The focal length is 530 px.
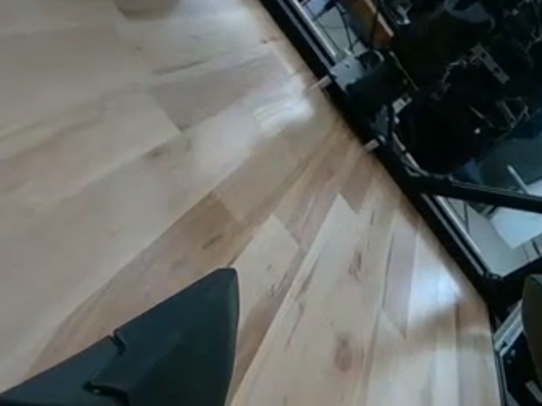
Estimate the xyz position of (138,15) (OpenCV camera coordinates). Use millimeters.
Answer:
(-92, -133, 389)

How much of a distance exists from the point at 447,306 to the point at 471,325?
0.06 metres

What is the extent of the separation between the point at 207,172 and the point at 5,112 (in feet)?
0.41

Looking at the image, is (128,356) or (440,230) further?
(440,230)

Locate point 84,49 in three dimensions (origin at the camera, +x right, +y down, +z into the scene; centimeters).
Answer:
(-10.6, -8.9, 32.4)

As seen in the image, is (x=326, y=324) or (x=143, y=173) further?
(x=326, y=324)

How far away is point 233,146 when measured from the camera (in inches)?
15.46

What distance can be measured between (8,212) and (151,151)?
0.338ft

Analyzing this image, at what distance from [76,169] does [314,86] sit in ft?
1.27

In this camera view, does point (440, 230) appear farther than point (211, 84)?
Yes

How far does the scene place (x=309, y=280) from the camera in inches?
14.62

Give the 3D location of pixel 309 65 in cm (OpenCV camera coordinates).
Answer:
(4.8, -16.4, 62.8)

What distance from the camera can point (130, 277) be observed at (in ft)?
0.84

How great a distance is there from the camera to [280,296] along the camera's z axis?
0.34 metres

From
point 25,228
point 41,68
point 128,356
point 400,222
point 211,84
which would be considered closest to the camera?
point 128,356

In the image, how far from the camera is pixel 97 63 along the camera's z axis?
325 millimetres

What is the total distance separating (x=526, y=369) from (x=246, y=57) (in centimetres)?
55.8

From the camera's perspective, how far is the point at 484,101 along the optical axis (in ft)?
1.74

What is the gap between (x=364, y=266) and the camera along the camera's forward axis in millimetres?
451

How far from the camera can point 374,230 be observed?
0.51 metres

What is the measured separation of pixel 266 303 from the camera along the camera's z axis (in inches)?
12.64

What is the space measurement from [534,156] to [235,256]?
4.43m

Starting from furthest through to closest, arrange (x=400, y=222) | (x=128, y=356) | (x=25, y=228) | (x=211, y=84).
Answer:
1. (x=400, y=222)
2. (x=211, y=84)
3. (x=25, y=228)
4. (x=128, y=356)
